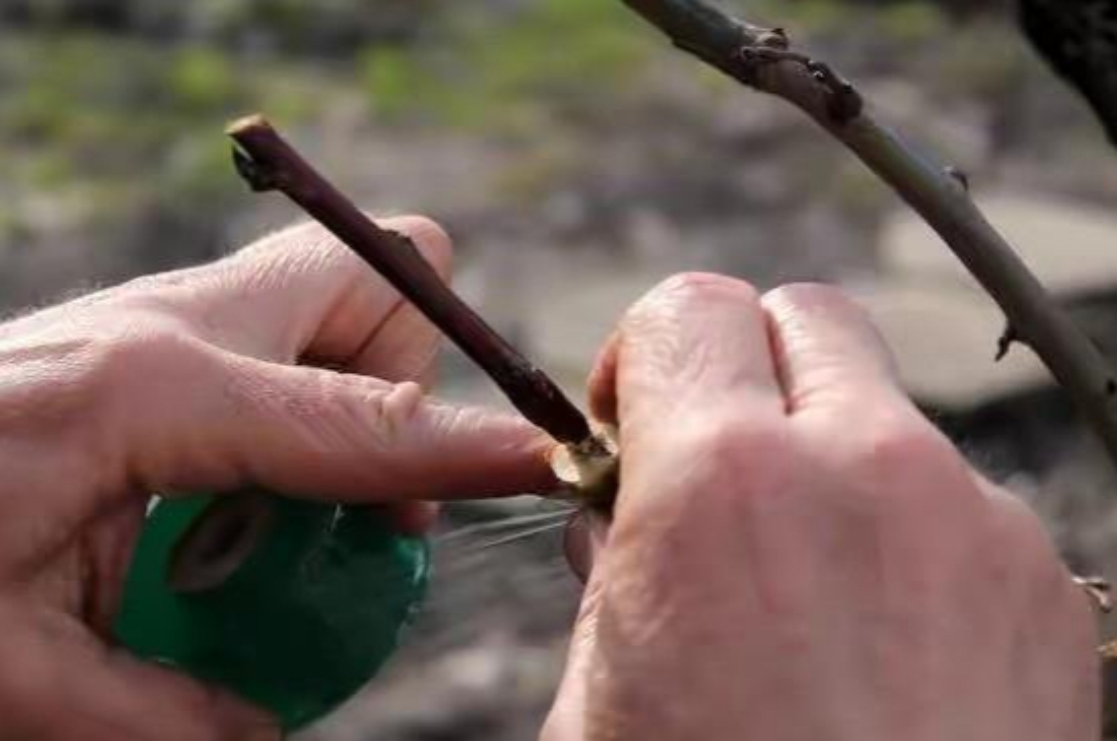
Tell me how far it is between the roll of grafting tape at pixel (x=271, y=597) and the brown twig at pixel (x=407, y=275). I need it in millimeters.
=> That's roughly 80 mm.
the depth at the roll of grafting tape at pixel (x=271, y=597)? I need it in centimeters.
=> Estimated at 59.7 cm.
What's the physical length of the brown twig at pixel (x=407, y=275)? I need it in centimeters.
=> I make the brown twig at pixel (x=407, y=275) about 7.7 cm.
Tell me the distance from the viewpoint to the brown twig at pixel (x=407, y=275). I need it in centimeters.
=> Looks like 54.5 cm.
